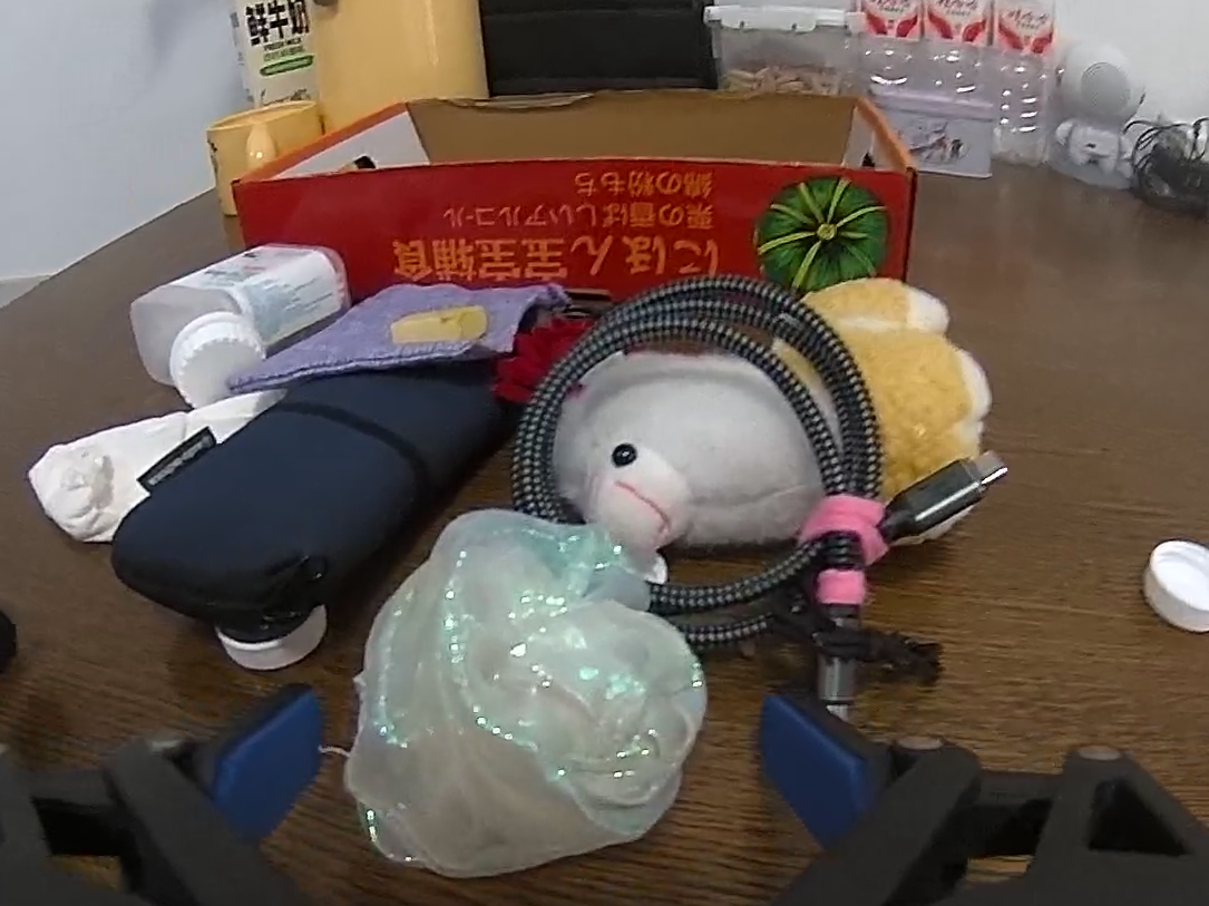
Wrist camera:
Operator: Suppose a depth sensor's output is colored so far things are bright and near things are dark. Which of the plush toy or the shimmery organza pouch located at column 529, row 701 shows up brighter? Return JSON.
Robot: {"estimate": "the plush toy"}
Operator: Would `dist(the plush toy) > dist(the shimmery organza pouch located at column 529, row 701)` evaluate to true, with dist measured from the camera? Return JSON.
Robot: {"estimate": "yes"}
Operator: If the navy pouch located at column 312, row 489 were knocked directly away from the plush toy, would it slide toward the right or left edge of the picture? Return JSON.
Robot: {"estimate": "left"}
Operator: As a diptych made by cutting this image in two, which panel shows the navy pouch located at column 312, row 489, left or right? Return JSON.
Robot: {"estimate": "left"}
Operator: Suppose a tracker confused the two and placed the shimmery organza pouch located at column 529, row 701 at the plush toy's location. In the image, is its error toward the right or left? Return JSON.
Robot: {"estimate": "right"}
